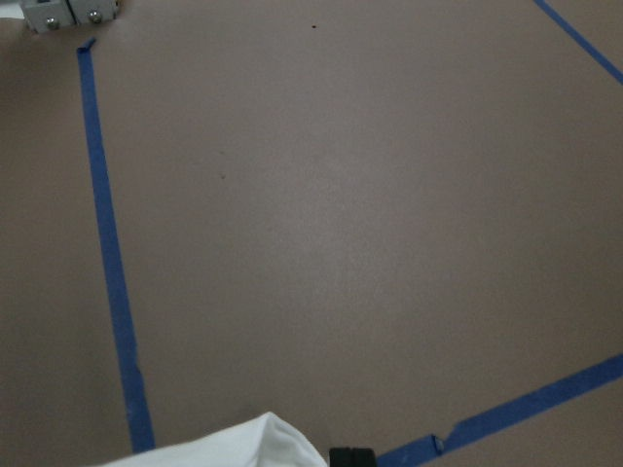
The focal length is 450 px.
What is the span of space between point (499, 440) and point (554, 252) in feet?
0.382

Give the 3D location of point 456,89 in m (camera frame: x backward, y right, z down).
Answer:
(-0.343, 0.109, -0.109)

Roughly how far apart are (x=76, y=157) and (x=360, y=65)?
218 millimetres

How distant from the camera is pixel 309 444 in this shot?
19.9 centimetres

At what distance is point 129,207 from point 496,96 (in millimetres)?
274

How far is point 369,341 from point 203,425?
8.9 cm

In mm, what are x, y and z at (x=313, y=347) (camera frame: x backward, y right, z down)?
(-230, 1, 59)

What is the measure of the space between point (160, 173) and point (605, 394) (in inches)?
10.97

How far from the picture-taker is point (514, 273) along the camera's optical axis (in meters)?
0.257

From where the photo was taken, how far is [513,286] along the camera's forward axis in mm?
253

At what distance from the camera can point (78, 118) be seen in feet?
1.031

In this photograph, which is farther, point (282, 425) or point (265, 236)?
point (265, 236)

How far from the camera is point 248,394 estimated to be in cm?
21.6

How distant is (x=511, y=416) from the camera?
0.704 ft

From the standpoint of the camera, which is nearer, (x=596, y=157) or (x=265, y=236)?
(x=265, y=236)

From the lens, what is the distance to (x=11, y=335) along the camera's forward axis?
0.750 feet

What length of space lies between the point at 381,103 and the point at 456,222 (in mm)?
111

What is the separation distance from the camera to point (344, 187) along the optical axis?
28.7 centimetres

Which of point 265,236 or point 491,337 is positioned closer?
point 491,337

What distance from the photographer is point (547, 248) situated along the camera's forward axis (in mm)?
267

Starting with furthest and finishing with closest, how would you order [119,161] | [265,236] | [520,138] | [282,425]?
1. [520,138]
2. [119,161]
3. [265,236]
4. [282,425]

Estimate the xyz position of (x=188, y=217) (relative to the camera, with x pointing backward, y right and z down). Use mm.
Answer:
(-272, -75, -9)

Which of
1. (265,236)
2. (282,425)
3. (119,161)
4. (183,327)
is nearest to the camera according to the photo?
(282,425)
